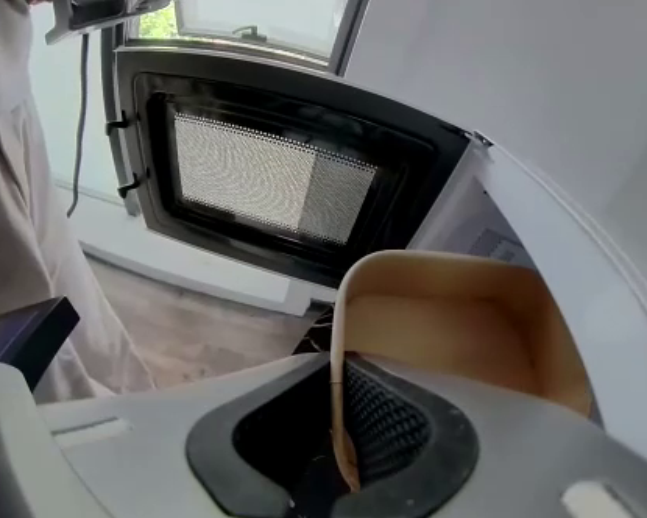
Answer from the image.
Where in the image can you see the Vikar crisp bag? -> I can't tell, because I don't see any Vikar crisp bag.
Give the pixel coordinates of the tan food container. -> (459,331)
At which pixel can you see a white microwave, and how far away, in cm? -> (523,219), 10.7 centimeters
